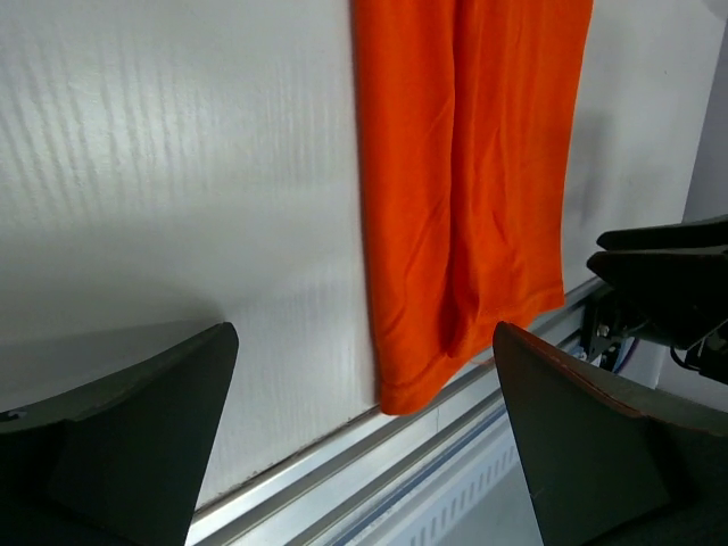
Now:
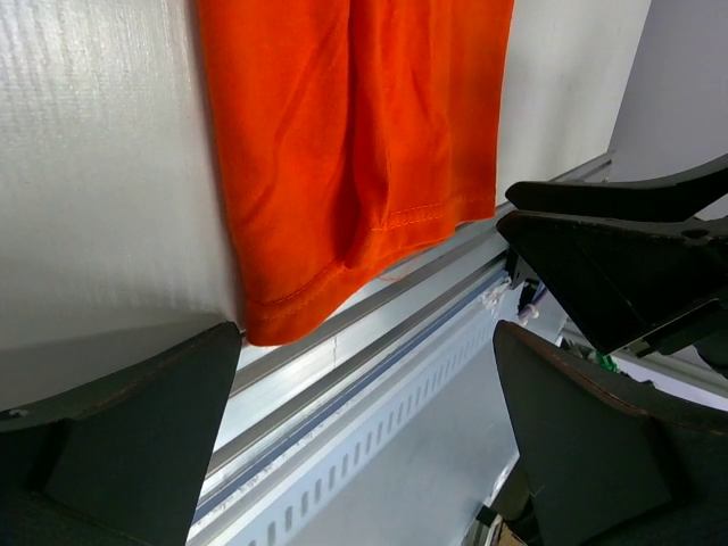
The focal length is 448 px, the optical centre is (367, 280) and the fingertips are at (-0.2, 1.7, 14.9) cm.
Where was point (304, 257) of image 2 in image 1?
[421, 352]
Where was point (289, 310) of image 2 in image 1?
[412, 389]
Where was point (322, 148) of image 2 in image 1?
[432, 276]
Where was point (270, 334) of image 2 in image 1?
[398, 407]
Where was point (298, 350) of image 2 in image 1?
[411, 419]
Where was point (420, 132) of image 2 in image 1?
[500, 253]
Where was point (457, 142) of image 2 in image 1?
[530, 252]
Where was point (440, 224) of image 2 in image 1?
[518, 319]
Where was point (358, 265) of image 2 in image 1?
[458, 354]
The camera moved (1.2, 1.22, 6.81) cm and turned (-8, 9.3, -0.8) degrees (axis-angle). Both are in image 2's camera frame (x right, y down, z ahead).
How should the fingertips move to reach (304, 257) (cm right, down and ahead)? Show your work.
Same point in image 1: (421, 352)
Lens distortion: small
Corrected for the turn = (421, 352) rotated by (8, -9.3, 0.8) degrees = (347, 289)
Disparity in x = 347 - 304 = 43 px
Pixels from centre = 347 - 367 = -20 px
Depth = (focal length * move right - pixels from centre * move ahead) / disparity = (448 * 1.2 - (-20) * 6.81) / 43 = (537.6 - (-136.2)) / 43 = 673.8 / 43 = 15.7 cm
Right of the camera = (x - centre x) * depth / focal length = (304 - 367) * 15.7 / 448 = -2.2 cm
Down from the camera = (y - centre y) * depth / focal length = (257 - 280) * 15.7 / 448 = -0.8 cm
Offset = (right, down, depth) - fingertips = (-2.2, -0.8, 15.7) - (-0.2, 1.7, 14.9) = (-2.0, -2.5, 0.8) cm
Between the fingers? no
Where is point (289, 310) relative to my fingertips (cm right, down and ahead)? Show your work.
Same point in image 1: (412, 389)
Lens distortion: small
Corrected for the turn = (412, 389) rotated by (8, -9.3, 0.8) degrees = (338, 324)
Disparity in x = 338 - 289 = 49 px
Pixels from centre = 338 - 367 = -29 px
Depth = (focal length * move right - pixels from centre * move ahead) / disparity = (448 * 1.2 - (-29) * 6.81) / 49 = (537.6 - (-197.49)) / 49 = 735.09 / 49 = 15.0 cm
Right of the camera = (x - centre x) * depth / focal length = (289 - 367) * 15.0 / 448 = -2.6 cm
Down from the camera = (y - centre y) * depth / focal length = (310 - 280) * 15.0 / 448 = 1.0 cm
Offset = (right, down, depth) - fingertips = (-2.6, 1.0, 15.0) - (-0.2, 1.7, 14.9) = (-2.4, -0.7, 0.1) cm
Between the fingers? maybe
